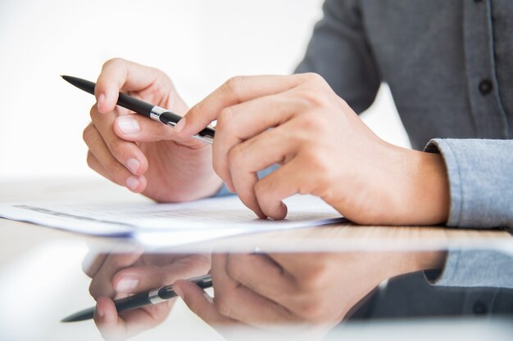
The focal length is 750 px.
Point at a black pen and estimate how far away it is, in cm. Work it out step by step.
Pixel: (143, 109)
Opposite edges: (61, 76), (213, 136)
Span in pixels = √((213 − 61)² + (136 − 76)²) = 163 px
True span ≈ 11.0 cm
Distance from the camera = focal length × true span / span in pixels = 750 × 11.0 / 163 = 50.6 cm
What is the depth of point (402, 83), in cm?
75.4
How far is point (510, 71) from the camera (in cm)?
63.3
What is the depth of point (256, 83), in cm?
45.5
